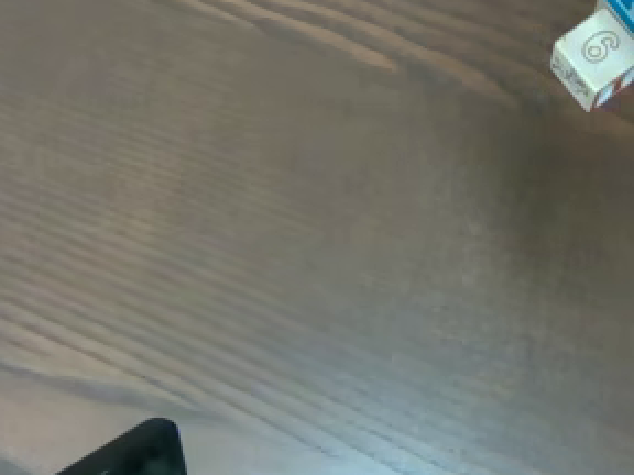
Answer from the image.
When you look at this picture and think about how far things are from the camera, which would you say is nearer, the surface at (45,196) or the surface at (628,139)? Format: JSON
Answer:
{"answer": "surface at (628,139)"}
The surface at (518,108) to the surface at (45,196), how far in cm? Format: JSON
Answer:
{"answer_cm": 23.4}
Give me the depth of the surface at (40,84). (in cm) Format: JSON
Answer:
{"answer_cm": 39.2}
